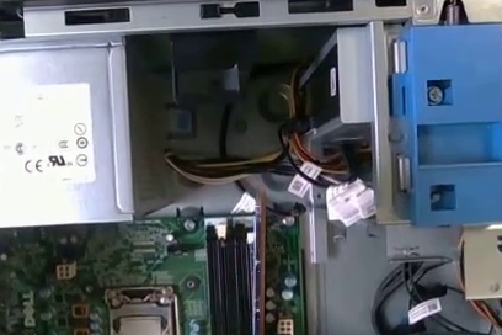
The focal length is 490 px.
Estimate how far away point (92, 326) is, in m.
0.352
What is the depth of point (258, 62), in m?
0.345
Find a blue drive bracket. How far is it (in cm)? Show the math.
Pixel: (448, 94)
Edge pixels: (447, 26), (450, 225)
Apparent size = √((450 − 447)² + (225 − 26)²) = 199 px
Physical size ≈ 8.1 cm
Depth = focal length × physical size / apparent size = 490 × 8.1 / 199 = 19.9 cm
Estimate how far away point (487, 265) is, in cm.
21.0
